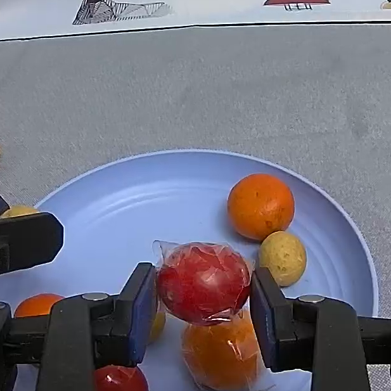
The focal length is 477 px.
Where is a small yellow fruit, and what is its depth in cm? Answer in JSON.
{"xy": [282, 258], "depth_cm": 24.1}
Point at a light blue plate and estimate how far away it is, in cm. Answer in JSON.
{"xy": [159, 198], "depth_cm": 30.2}
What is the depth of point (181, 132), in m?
0.369
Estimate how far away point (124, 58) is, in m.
0.472
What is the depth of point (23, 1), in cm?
59.9
